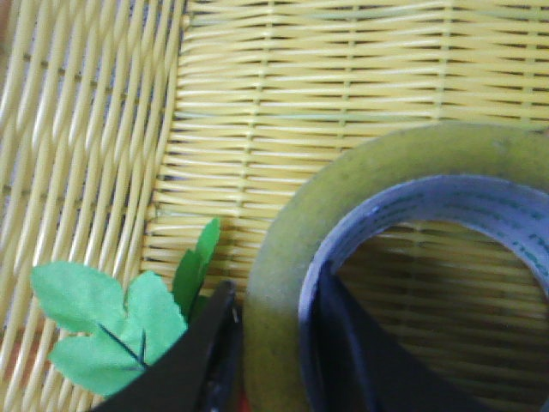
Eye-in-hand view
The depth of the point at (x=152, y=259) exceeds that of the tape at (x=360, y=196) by 6.6 centimeters.
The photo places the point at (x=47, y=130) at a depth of 14.9 centimeters.
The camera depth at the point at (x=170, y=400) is 6.5 centimeters.
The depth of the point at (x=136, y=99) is 17.5 centimeters.
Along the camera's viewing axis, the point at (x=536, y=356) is 14.2 centimeters out.
